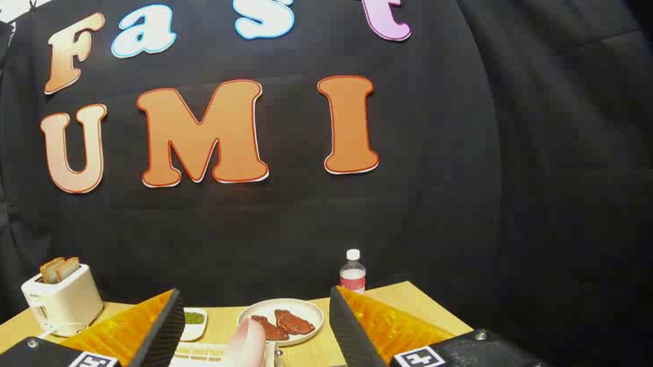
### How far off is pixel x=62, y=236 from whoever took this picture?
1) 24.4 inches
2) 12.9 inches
1

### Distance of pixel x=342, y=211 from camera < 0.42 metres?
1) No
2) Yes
1

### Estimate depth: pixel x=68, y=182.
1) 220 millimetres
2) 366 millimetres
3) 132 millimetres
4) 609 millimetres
4

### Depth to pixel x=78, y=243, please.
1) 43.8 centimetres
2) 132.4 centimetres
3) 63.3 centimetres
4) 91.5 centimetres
3

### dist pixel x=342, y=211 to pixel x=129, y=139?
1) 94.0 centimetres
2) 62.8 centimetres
2

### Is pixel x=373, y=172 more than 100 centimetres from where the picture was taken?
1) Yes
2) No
2

